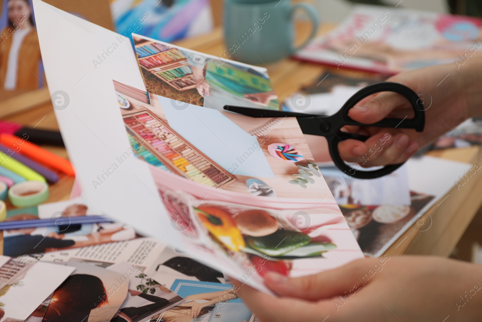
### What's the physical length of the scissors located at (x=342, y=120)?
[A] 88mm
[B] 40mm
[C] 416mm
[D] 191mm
[D]

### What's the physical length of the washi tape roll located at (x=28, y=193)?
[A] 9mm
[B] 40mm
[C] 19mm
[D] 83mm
[B]

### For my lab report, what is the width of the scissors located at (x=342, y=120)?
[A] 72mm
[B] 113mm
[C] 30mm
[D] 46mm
[A]

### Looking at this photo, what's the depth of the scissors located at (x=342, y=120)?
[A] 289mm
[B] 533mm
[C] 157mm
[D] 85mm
[B]

